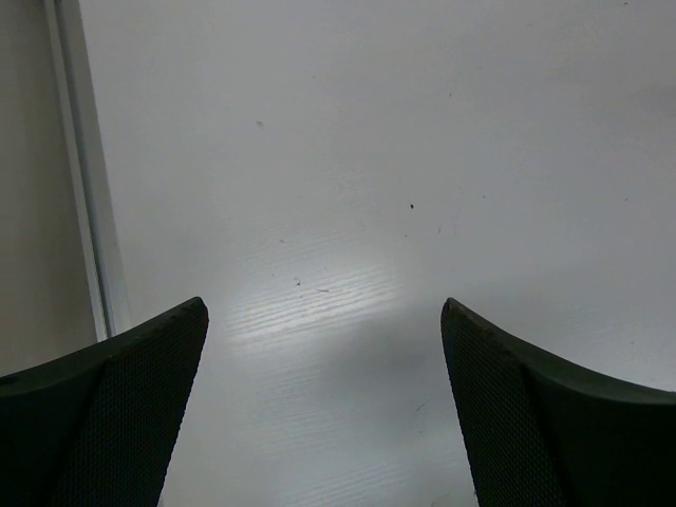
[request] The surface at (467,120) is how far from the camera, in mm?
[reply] approx. 382 mm
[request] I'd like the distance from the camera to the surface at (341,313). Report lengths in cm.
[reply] approx. 36.3 cm
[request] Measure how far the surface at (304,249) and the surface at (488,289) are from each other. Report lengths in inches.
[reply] approx. 6.5 in
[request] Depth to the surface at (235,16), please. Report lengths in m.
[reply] approx. 0.411 m
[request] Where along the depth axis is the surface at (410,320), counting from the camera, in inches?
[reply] approx. 14.1 in
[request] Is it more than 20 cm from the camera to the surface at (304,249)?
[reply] yes
